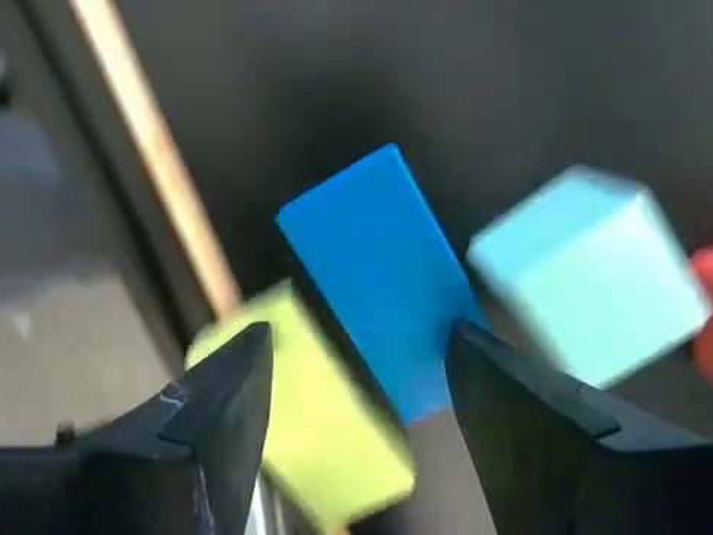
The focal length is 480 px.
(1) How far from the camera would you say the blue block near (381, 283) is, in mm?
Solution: ~104 mm
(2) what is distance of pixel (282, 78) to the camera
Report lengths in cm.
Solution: ~11.0 cm
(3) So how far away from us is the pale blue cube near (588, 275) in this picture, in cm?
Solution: ~9.3 cm
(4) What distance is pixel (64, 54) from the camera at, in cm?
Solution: ~10.7 cm
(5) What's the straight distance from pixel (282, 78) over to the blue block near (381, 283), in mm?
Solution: ~51 mm
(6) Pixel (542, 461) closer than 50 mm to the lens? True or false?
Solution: False
